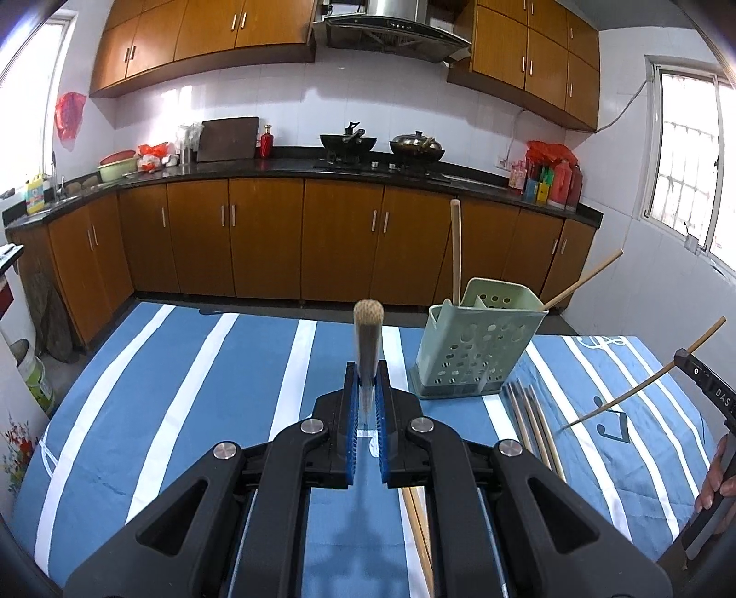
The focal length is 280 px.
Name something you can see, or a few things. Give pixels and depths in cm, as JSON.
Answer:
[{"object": "blue-and-white striped table", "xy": [184, 368], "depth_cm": 31.4}, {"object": "pale green perforated holder", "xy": [474, 350], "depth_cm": 29.9}]

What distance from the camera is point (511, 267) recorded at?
5.139 feet

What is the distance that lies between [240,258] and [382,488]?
1390 mm

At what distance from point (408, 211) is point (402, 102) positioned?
0.862 metres

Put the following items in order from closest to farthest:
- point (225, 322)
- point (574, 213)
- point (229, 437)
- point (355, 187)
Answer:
point (229, 437) → point (225, 322) → point (355, 187) → point (574, 213)

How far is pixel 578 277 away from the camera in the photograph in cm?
166.7

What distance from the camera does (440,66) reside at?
1383mm

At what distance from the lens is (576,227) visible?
4.781 ft

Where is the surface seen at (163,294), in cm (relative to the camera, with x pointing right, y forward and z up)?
(-128.0, 145.8, 3.0)

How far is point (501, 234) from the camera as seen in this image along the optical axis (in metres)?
1.454

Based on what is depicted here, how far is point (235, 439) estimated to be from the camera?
24.9 cm

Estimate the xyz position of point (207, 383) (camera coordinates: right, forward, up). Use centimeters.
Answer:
(-19.9, 30.3, -10.6)

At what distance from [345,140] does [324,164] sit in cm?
18.0

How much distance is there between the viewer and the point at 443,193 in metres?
1.315

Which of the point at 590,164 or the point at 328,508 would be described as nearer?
the point at 328,508

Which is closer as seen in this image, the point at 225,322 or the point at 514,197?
the point at 225,322

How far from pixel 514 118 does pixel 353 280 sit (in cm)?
170.5

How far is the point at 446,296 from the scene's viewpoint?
5.401ft
